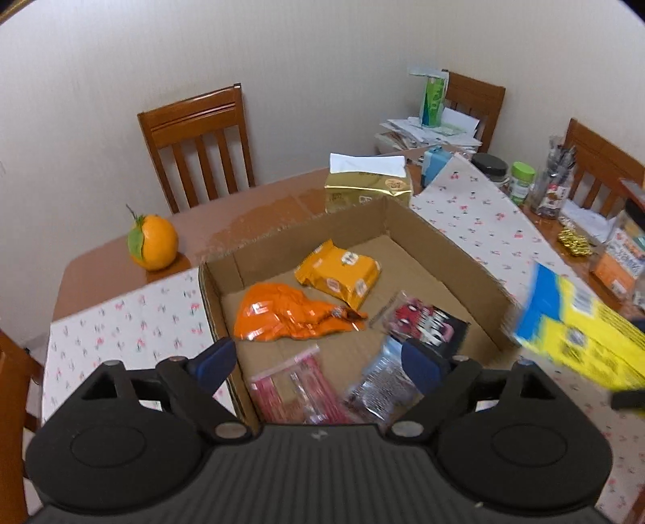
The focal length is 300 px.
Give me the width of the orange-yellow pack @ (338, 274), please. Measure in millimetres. Roughly 56 mm
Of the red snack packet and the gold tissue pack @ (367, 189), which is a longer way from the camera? The gold tissue pack
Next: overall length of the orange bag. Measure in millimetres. Roughly 136 mm
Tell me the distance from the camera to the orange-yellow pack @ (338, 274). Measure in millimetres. Roughly 321 mm
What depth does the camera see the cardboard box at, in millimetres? Roughly 284 mm
